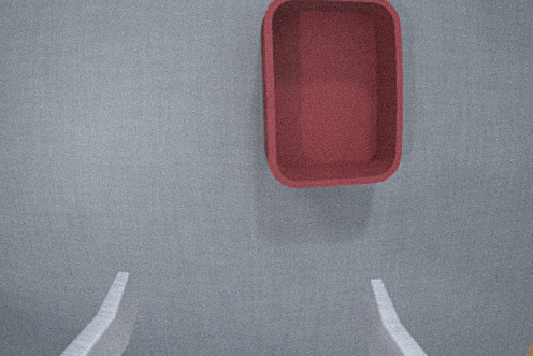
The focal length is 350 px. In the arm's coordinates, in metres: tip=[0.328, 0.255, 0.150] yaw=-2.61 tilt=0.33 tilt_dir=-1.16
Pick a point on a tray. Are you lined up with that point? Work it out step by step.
Tray: at (332, 89)
Going straight down, the gripper lands at: (244, 191)
Error right in the picture ≈ 0.052 m
Error up in the picture ≈ 0.067 m
Picture right, in the arm's axes = (cos(yaw), sin(yaw)) = (cos(-2.61), sin(-2.61)) = (-0.862, -0.507)
Picture up, in the arm's axes = (-sin(yaw), cos(yaw)) = (0.507, -0.862)
Move = error right * picture right + error up * picture up = 0.052 * (-0.862, -0.507) + 0.067 * (0.507, -0.862) = (-0.011, -0.084) m
Target = tip + move = (0.328, 0.255) + (-0.011, -0.084) = (0.317, 0.171) m
Distance to move = sqrt((-0.011)^2 + (-0.084)^2) = 0.085 m
Lined up (within 0.02 m)? 0.085 >= 0.02, so no
